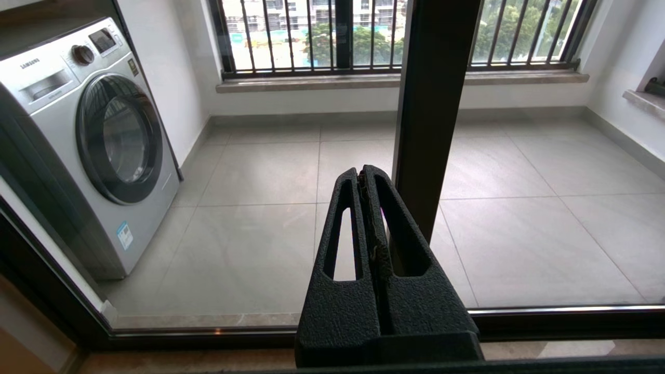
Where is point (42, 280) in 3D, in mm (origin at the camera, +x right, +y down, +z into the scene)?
(-778, 244, 886)

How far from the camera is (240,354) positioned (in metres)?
1.100

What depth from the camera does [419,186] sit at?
66.3 centimetres

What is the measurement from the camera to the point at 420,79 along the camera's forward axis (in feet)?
1.716

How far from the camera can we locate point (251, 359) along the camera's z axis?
1.084m

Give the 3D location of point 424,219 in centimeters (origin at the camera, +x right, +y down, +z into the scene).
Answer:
(19.9, 6.7, 72.8)

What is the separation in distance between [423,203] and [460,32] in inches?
13.35

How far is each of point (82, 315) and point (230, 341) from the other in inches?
18.11

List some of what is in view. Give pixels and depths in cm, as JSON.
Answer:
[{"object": "dark vertical post", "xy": [431, 104], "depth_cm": 54.7}]

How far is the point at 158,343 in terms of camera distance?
3.661ft

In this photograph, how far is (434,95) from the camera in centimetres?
53.6

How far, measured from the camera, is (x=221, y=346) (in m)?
1.115

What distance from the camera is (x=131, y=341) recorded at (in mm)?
1116
